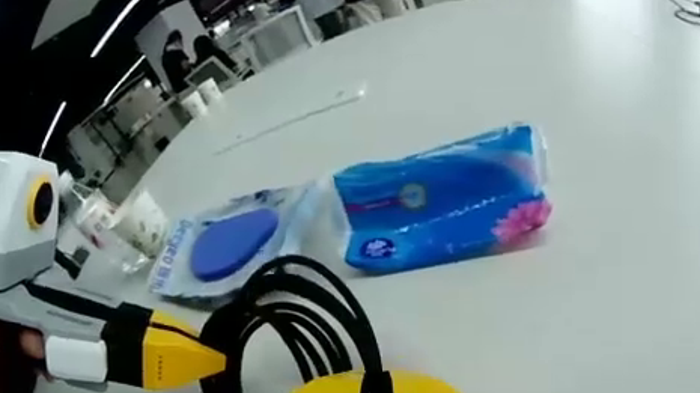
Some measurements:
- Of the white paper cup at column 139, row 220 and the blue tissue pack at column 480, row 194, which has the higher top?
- The white paper cup.
